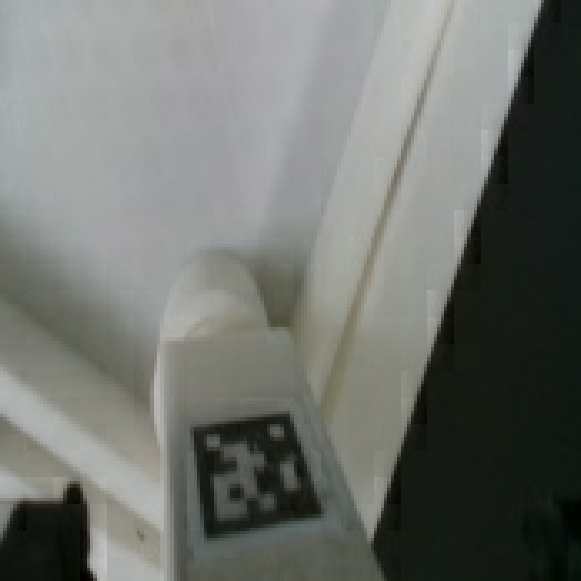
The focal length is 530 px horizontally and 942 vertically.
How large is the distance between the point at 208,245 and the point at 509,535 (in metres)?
0.12

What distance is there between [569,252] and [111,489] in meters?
0.15

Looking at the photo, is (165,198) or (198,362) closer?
(198,362)

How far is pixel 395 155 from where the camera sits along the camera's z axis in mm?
135

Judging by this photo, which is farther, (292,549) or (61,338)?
(61,338)

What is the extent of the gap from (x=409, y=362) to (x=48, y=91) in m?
0.11

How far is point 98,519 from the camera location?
0.454 ft

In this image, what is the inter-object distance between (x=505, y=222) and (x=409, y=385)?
56 millimetres

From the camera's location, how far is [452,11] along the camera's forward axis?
0.433ft

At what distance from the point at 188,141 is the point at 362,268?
55mm

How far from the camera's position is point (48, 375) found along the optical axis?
140 mm

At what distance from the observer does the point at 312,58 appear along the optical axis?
0.15 m

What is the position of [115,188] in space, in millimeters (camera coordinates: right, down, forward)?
(-51, -17, 152)

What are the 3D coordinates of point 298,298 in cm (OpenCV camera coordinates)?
(0.3, 0.1, 16.5)

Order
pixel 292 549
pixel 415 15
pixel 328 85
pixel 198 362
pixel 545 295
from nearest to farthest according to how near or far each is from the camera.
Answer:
pixel 292 549 → pixel 198 362 → pixel 415 15 → pixel 328 85 → pixel 545 295

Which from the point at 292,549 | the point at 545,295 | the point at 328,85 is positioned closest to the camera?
the point at 292,549

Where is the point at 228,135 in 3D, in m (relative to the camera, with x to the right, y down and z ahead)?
(-0.018, -0.026, 0.155)

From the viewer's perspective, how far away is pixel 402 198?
13.7 cm

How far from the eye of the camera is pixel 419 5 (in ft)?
0.45

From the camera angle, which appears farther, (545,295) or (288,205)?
(545,295)

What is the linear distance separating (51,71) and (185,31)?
38 mm

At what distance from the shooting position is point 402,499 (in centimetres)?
18.3

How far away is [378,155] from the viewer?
0.14 metres
